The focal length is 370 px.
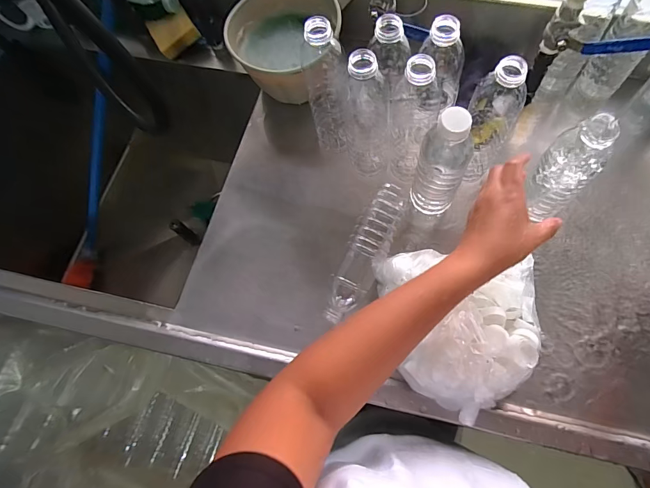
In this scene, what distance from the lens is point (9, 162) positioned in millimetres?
886

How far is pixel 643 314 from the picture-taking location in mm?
454

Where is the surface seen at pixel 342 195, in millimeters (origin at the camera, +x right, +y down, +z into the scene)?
(30, -77, 575)

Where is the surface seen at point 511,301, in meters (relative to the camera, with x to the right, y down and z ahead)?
(0.236, 0.073, 0.436)

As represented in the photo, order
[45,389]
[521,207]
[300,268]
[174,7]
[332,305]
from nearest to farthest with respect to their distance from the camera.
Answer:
[521,207] < [332,305] < [300,268] < [174,7] < [45,389]

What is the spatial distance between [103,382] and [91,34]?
0.68 metres

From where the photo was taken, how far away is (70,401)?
0.80m

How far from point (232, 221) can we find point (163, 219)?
22.64 inches

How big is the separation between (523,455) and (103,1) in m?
1.69

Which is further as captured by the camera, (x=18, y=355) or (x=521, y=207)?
(x=18, y=355)

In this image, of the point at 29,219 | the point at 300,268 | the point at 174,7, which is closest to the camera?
the point at 300,268

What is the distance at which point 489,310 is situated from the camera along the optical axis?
0.43 meters

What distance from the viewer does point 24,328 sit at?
802mm

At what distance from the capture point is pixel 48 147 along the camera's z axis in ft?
3.19

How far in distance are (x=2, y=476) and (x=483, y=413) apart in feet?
3.02

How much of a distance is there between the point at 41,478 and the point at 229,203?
26.61 inches

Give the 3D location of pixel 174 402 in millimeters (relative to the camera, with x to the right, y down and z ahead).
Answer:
(-371, 399, 969)

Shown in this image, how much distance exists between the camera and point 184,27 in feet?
2.29

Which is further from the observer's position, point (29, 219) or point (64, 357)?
point (29, 219)

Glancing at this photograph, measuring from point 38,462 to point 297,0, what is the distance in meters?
1.00

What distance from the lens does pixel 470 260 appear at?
0.35m

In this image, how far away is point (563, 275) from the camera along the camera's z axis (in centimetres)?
48.4

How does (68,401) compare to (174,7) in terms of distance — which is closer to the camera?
(174,7)
